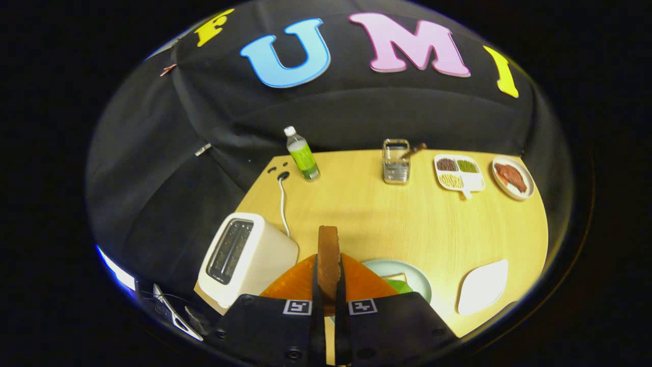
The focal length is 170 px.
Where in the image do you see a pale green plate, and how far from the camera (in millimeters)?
(415, 277), 254 millimeters

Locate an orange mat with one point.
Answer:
(367,280)

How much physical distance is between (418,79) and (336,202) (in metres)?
0.534

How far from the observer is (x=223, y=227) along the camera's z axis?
0.283 metres

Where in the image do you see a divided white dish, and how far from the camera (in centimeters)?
[459,173], 38.5 centimeters

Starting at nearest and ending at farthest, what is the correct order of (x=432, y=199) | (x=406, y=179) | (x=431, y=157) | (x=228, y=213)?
(x=432, y=199) < (x=406, y=179) < (x=431, y=157) < (x=228, y=213)

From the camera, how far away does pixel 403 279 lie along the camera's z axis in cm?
25.1

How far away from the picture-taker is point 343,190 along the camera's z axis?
505mm

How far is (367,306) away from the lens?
62 millimetres

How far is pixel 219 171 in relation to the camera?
2.626ft

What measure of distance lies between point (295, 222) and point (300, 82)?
0.543 metres

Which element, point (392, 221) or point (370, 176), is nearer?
point (392, 221)

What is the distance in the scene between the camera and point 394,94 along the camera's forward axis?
1.440 ft

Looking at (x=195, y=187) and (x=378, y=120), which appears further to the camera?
(x=195, y=187)

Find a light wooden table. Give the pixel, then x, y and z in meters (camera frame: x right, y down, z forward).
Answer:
[407, 224], at (0.182, 0.091, 0.362)

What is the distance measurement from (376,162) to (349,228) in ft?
0.983

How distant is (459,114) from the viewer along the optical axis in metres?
0.408

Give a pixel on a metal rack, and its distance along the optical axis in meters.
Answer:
(396, 161), 0.421 meters

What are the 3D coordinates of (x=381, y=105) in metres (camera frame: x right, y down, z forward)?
(0.175, -0.336, 0.489)

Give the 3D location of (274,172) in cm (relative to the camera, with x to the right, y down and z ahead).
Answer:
(-25.0, -9.1, 70.2)

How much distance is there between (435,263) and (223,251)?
1.398 feet

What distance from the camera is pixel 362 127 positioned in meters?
0.583

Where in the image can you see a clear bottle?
(302,154)
